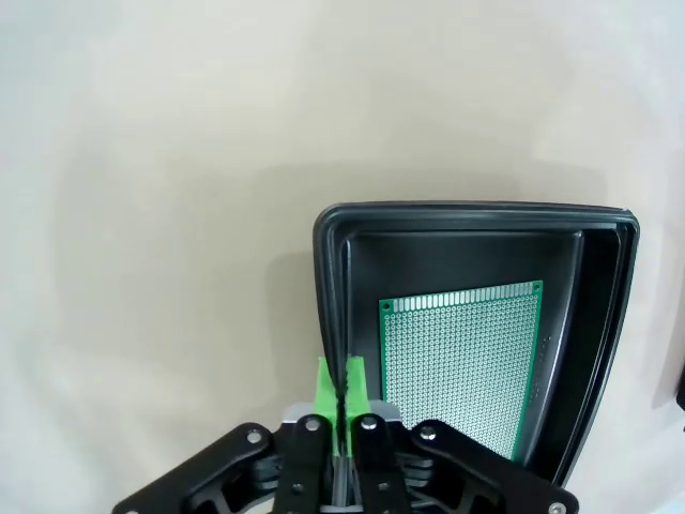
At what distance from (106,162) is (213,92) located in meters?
0.053

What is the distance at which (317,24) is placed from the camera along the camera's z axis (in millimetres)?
130

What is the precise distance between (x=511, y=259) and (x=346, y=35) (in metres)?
0.111

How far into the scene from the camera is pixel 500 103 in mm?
145

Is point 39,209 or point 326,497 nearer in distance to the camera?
point 326,497

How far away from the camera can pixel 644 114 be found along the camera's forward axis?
15.2 cm

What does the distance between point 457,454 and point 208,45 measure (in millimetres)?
163

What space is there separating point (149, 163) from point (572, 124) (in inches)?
7.33

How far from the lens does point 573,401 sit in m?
0.155

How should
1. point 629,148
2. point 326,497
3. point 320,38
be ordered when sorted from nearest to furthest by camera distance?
1. point 326,497
2. point 320,38
3. point 629,148

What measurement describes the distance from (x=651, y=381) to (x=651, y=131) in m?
0.173

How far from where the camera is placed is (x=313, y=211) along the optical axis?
0.490ft

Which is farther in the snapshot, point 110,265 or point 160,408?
point 160,408

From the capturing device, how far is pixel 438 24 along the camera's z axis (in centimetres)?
13.4

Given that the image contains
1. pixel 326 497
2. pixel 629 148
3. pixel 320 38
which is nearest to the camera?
pixel 326 497

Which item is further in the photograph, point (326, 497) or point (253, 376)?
point (253, 376)

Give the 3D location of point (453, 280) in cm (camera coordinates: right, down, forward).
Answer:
(4.3, 0.7, 14.8)

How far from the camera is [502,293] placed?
152 mm

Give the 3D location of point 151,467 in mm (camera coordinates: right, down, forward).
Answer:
(-108, 115, 175)

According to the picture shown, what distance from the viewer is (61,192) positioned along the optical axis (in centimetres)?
13.4

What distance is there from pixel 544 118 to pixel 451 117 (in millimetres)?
47

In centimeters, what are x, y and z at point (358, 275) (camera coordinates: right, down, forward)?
(0.5, 0.5, 14.3)

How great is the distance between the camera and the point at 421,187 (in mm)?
151
